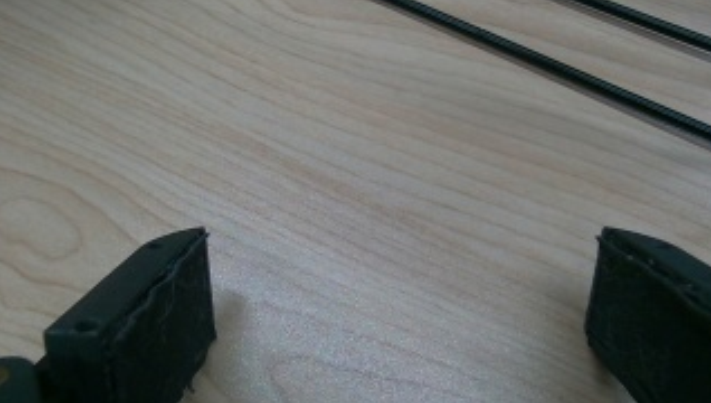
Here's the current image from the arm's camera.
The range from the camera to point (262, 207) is 11.5 cm.
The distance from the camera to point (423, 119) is 12.9 cm.
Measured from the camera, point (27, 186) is 11.9 cm away.
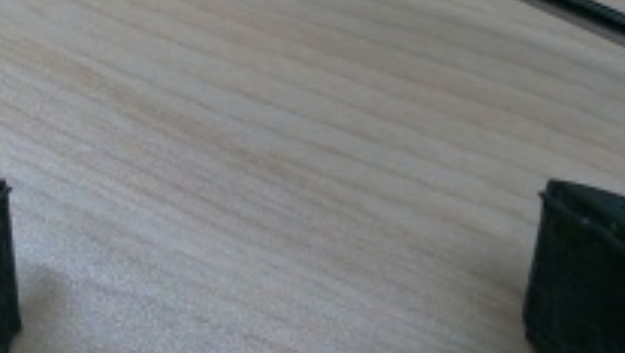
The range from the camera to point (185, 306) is 10.0 cm.
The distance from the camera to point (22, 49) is 11.9 cm.
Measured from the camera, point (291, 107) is 12.0 cm away.
